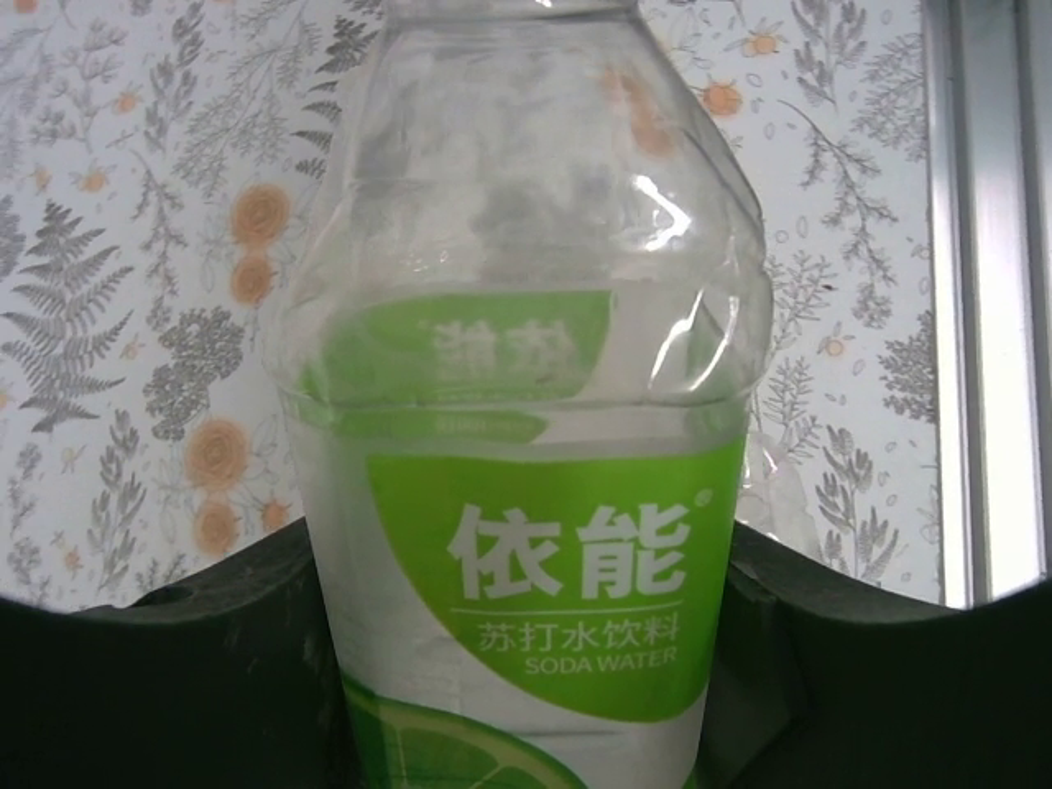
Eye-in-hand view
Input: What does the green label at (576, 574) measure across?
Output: 37 millimetres
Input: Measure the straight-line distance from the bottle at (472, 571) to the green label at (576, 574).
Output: 11 millimetres
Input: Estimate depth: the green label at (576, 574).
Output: 70 millimetres
